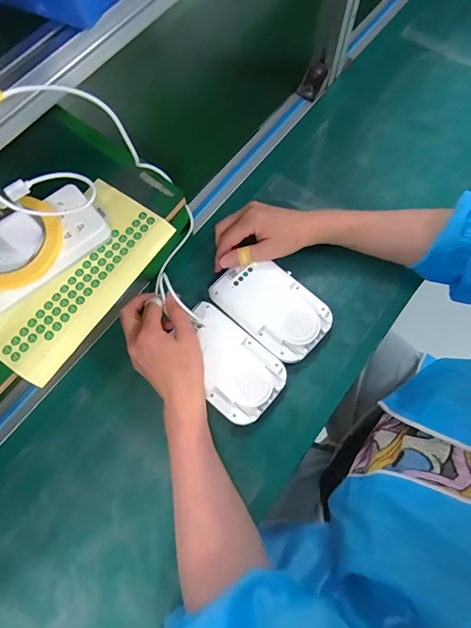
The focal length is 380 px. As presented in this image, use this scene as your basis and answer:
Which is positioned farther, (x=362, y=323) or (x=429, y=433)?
(x=362, y=323)

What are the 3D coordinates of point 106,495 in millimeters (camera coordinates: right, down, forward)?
(-153, 216, 451)

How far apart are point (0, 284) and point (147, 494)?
0.936 ft

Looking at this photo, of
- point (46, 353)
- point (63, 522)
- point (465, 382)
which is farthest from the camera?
point (63, 522)

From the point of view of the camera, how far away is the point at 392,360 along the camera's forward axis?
690 mm

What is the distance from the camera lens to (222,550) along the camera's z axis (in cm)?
37.0

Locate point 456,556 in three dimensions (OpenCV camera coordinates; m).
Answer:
(0.137, 0.151, 0.237)

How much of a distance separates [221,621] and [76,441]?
0.263m

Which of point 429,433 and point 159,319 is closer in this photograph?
point 429,433

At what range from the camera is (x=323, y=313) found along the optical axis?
490 mm

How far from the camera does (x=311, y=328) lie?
0.477 meters

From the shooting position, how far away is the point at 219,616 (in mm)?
326

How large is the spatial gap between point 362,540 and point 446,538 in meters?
0.099

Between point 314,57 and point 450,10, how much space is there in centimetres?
37.8

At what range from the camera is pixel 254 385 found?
0.460 m

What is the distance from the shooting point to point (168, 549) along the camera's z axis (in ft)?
1.413

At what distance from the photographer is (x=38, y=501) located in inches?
17.89

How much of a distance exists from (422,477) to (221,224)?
1.223 ft

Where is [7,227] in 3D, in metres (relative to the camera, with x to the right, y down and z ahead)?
(-0.222, -0.084, 0.371)

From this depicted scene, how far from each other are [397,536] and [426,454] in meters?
0.093

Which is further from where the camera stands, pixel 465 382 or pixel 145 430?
pixel 145 430

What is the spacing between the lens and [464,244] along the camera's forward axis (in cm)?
45.1

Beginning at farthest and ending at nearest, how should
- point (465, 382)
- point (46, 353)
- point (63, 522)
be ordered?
1. point (63, 522)
2. point (46, 353)
3. point (465, 382)
